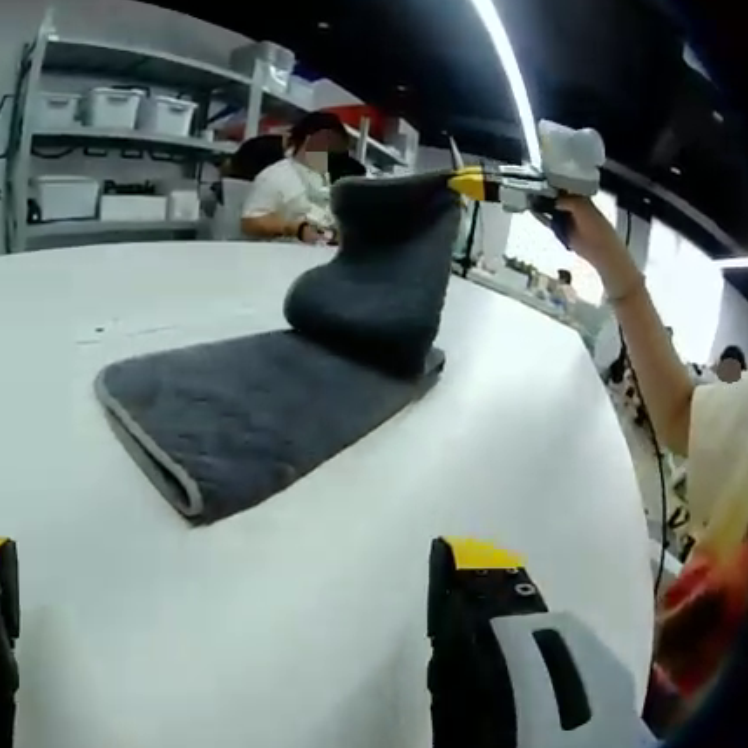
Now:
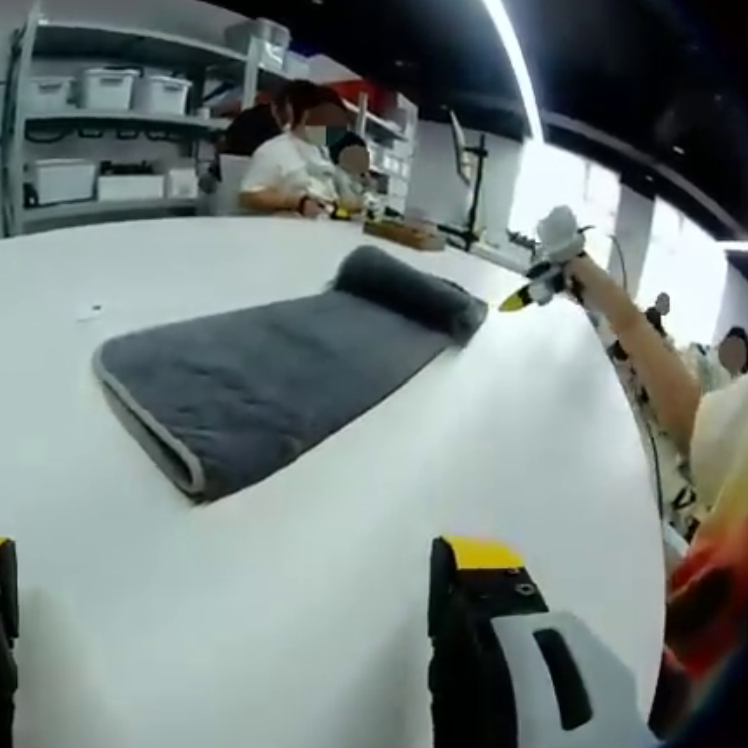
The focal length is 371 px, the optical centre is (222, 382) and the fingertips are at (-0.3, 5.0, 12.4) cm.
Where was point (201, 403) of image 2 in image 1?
[201, 430]
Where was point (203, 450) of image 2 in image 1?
[202, 475]
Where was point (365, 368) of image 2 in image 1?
[358, 398]
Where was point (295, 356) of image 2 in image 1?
[292, 385]
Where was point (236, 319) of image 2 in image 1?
[236, 347]
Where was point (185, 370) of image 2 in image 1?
[186, 397]
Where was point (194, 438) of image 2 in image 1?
[193, 463]
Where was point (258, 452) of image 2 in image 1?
[255, 478]
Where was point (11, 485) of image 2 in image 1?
[13, 501]
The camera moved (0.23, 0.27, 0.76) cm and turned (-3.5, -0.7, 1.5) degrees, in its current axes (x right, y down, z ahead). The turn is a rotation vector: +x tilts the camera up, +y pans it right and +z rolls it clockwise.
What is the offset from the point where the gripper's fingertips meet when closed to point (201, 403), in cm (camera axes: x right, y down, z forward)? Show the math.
In image 1: (201, 430)
Lens distortion: small
Corrected for the turn = (201, 430) rotated by (3.5, 0.7, -1.5) degrees = (207, 408)
Shift in x = 207 − 201 = 6 px, too small to triangulate
Depth ≈ 22.0 cm
Right of the camera = (x − centre x) × depth ÷ focal length = (201 − 222) × 22.0 ÷ 371 = -1.2 cm
Down from the camera = (y − centre y) × depth ÷ focal length = (403 − 382) × 22.0 ÷ 371 = 1.2 cm
From the fingertips = (right, down, depth) − fingertips = (-1.2, 1.2, 22.0) − (-0.3, 5.0, 12.4) = (-0.9, -3.8, 9.6) cm
Is that point where the fingertips would close? no
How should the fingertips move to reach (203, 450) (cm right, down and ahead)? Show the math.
In image 1: (202, 475)
Lens distortion: small
Corrected for the turn = (202, 475) rotated by (3.5, 0.7, -1.5) degrees = (209, 452)
Shift in x = 209 − 203 = 6 px, too small to triangulate
Depth ≈ 18.3 cm
Right of the camera = (x − centre x) × depth ÷ focal length = (203 − 222) × 18.3 ÷ 371 = -0.9 cm
Down from the camera = (y − centre y) × depth ÷ focal length = (450 − 382) × 18.3 ÷ 371 = 3.4 cm
From the fingertips = (right, down, depth) − fingertips = (-0.9, 3.4, 18.3) − (-0.3, 5.0, 12.4) = (-0.6, -1.6, 5.9) cm
Is that point where the fingertips would close? no
